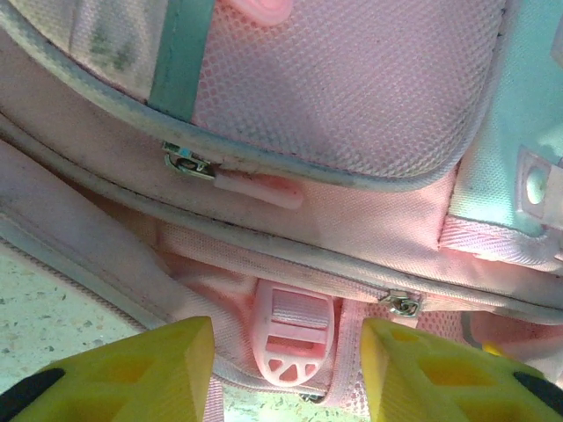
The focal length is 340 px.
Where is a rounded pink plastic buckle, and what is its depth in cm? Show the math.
Position in the image: (292, 334)
Edges: (283, 386), (298, 288)
Apparent size = sqrt((298 - 283)^2 + (386 - 288)^2) = 99 px
True size: about 3.5 cm
Distance from the camera = focal length * true size / apparent size = 340 * 3.5 / 99 = 12.0 cm
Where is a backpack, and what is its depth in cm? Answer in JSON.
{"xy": [294, 171], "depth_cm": 8.9}
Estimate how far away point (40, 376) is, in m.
0.062
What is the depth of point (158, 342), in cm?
7.5
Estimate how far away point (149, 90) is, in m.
0.075
